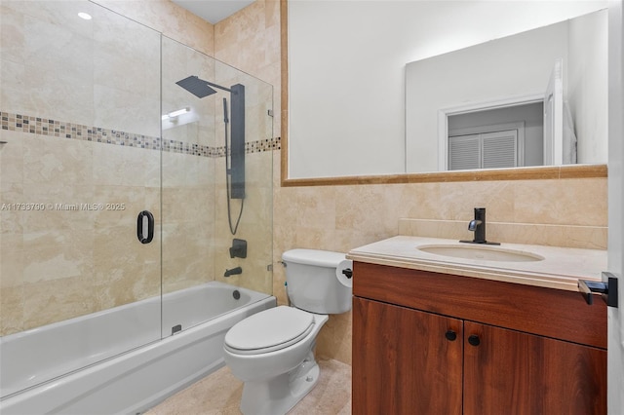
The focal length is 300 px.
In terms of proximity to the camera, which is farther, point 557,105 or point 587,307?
point 557,105

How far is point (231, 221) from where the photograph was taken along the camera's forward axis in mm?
2176

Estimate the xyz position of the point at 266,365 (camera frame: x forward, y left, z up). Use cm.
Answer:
(128, 20, -69)

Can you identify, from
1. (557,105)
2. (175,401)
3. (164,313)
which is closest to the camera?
(557,105)

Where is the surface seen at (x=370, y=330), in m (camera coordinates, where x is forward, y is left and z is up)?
(1.06, -0.21, -0.44)

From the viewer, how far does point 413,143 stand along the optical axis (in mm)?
1566

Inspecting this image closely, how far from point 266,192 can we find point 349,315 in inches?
39.6

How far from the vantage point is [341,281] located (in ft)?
4.60

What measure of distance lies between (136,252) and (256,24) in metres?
1.84

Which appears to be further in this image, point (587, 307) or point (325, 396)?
point (325, 396)

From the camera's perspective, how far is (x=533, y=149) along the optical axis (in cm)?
128

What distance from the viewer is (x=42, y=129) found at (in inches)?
62.4

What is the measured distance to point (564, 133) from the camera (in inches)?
47.9

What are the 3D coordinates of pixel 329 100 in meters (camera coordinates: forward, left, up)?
(1.88, -0.11, 0.68)

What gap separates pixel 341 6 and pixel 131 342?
7.85 ft

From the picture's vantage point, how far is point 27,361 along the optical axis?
1.51 metres

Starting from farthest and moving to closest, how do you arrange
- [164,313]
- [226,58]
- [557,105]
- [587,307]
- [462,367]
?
[226,58] > [164,313] > [557,105] > [462,367] > [587,307]

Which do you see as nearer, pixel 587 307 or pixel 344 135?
pixel 587 307

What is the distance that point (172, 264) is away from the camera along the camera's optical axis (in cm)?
200

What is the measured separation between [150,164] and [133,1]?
1.08 metres

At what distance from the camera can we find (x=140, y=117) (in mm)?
1962

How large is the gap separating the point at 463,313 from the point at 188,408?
140cm

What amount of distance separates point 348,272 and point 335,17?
156cm
